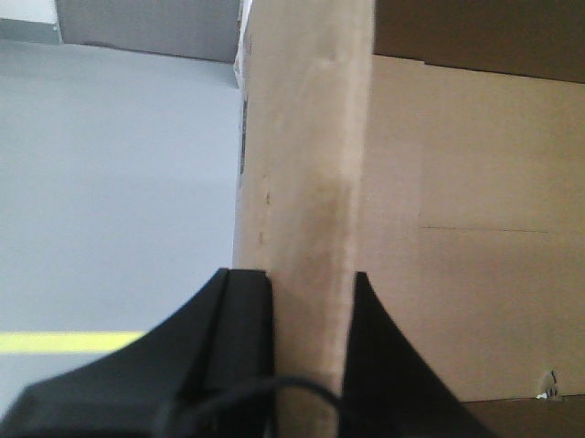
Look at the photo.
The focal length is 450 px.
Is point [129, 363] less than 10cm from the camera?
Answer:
Yes
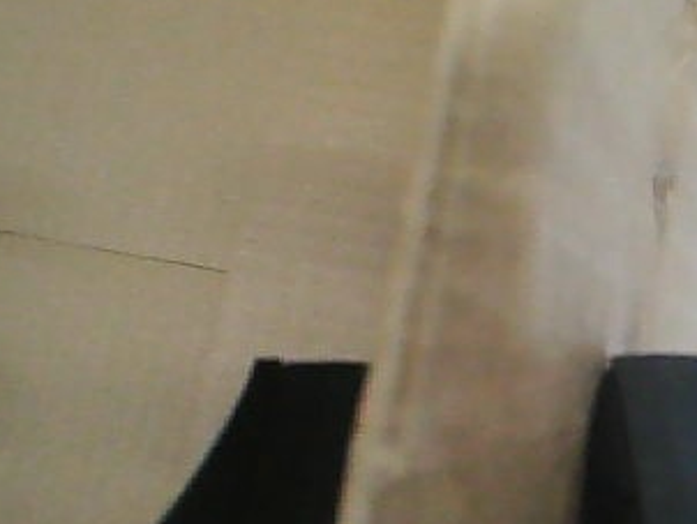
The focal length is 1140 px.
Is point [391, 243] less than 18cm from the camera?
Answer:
No
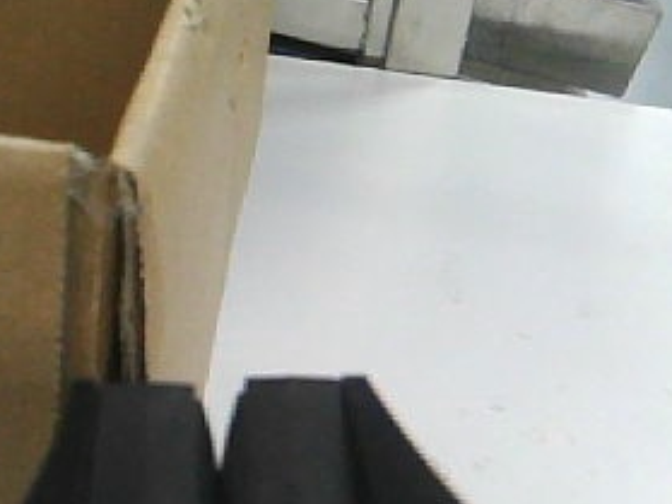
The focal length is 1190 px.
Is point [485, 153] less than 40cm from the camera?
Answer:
No
